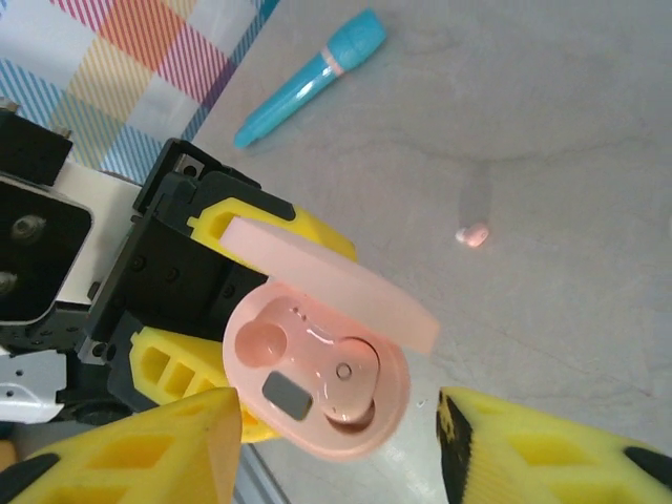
The earbud: how wide? Use centimetres. Digits only.
Answer:
1.5
Please estimate the real-world length of the earbud, taking its longest visible dimension. Use centimetres. Digits only.
Answer:
2.3
Compute the depth of the earbud in camera coordinates. Use centimetres. Digits only.
Answer:
11.1
